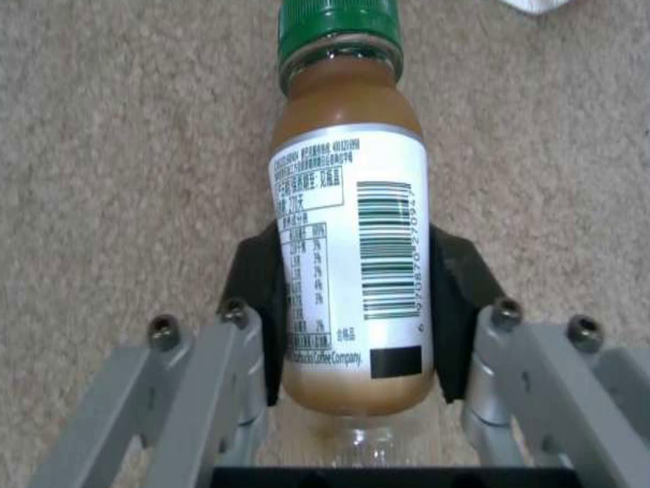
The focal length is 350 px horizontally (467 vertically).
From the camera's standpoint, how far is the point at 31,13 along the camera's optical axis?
12.7cm

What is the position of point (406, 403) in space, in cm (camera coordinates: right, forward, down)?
(2.2, 9.6, 3.3)

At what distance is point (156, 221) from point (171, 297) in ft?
0.074

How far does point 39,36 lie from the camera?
0.126 meters

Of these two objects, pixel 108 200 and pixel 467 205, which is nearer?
pixel 108 200

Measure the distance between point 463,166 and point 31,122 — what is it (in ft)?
0.580

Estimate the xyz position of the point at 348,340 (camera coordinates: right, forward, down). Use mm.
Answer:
(6, 95, 19)

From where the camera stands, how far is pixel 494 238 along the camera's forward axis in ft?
0.549

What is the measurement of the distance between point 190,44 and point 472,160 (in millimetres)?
131

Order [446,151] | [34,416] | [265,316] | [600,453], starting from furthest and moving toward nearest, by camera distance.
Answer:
[446,151]
[34,416]
[265,316]
[600,453]

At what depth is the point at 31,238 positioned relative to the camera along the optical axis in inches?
4.75

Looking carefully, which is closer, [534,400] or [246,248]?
[534,400]

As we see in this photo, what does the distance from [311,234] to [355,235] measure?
0.012 meters

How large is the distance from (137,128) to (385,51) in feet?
0.311

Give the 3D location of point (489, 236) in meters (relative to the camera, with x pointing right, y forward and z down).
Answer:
(0.078, 0.167, -0.003)

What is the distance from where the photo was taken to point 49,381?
11.8 centimetres

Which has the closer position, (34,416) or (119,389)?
(119,389)

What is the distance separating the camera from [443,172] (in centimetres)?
16.3

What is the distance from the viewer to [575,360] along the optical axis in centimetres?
6.8

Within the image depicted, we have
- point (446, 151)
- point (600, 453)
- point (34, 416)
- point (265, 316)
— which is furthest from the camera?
point (446, 151)

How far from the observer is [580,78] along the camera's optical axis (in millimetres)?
188

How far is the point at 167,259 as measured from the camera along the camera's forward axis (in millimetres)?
131
